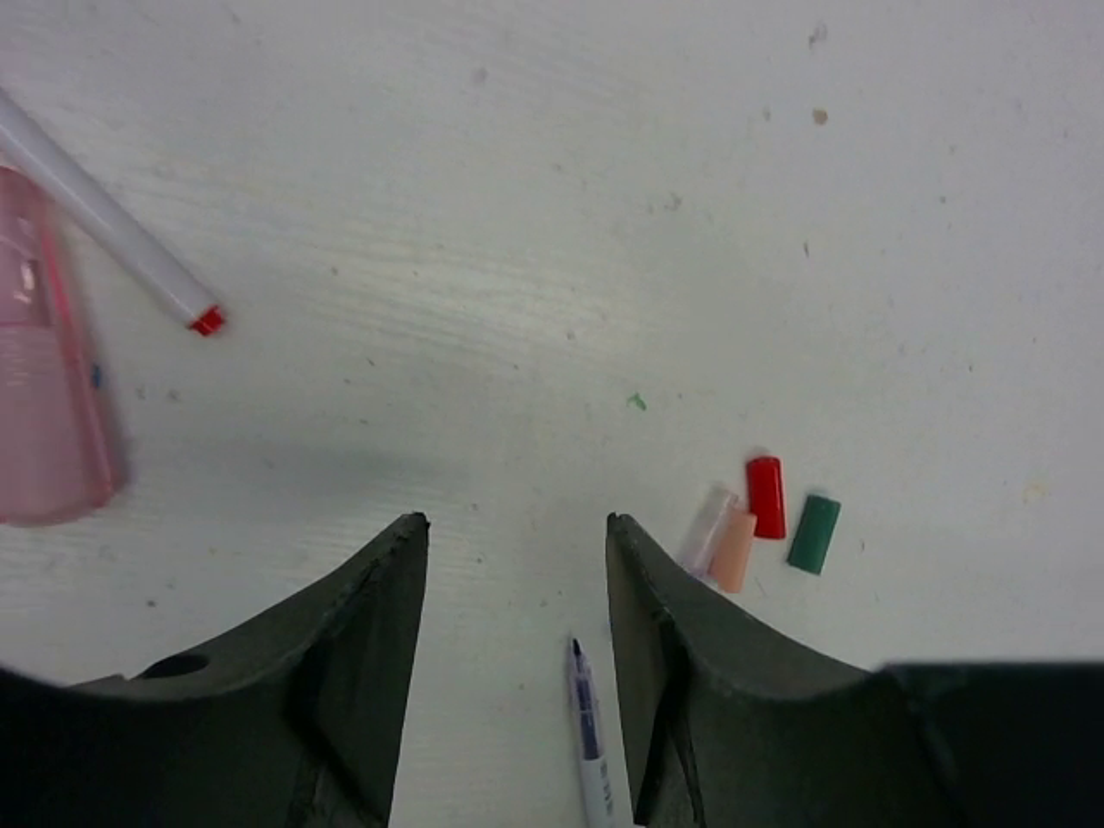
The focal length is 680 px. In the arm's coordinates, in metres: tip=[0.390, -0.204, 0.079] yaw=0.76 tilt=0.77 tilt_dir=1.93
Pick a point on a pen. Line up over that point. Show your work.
Pen: at (28, 147)
Where the gripper would land: (454, 465)
Offset right in the picture ≈ -0.103 m
Offset up in the picture ≈ 0.087 m
Picture right, in the arm's axes = (cos(yaw), sin(yaw)) = (cos(0.76), sin(0.76)) = (0.725, 0.689)
Picture up, in the arm's axes = (-sin(yaw), cos(yaw)) = (-0.689, 0.725)
Move = offset right × picture right + offset up × picture up = -0.103 × (0.725, 0.689) + 0.087 × (-0.689, 0.725) = (-0.135, -0.008) m
New position = tip + move = (0.390, -0.204) + (-0.135, -0.008) = (0.255, -0.212) m
Distance to move = √((-0.135)² + (-0.008)²) = 0.135 m
Lined up to begin with (within 0.02 m)? 0.135 ≥ 0.02, so no
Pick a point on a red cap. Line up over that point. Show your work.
Red cap: at (213, 319)
Where the gripper would land: (454, 465)
Offset right in the picture ≈ -0.066 m
Offset up in the picture ≈ 0.046 m
Picture right, in the arm's axes = (cos(yaw), sin(yaw)) = (cos(0.76), sin(0.76)) = (0.725, 0.689)
Picture up, in the arm's axes = (-sin(yaw), cos(yaw)) = (-0.689, 0.725)
Move = offset right × picture right + offset up × picture up = -0.066 × (0.725, 0.689) + 0.046 × (-0.689, 0.725) = (-0.080, -0.012) m
New position = tip + move = (0.390, -0.204) + (-0.080, -0.012) = (0.310, -0.216) m
Distance to move = √((-0.080)² + (-0.012)²) = 0.081 m
Lined up to begin with (within 0.02 m)? 0.081 ≥ 0.02, so no
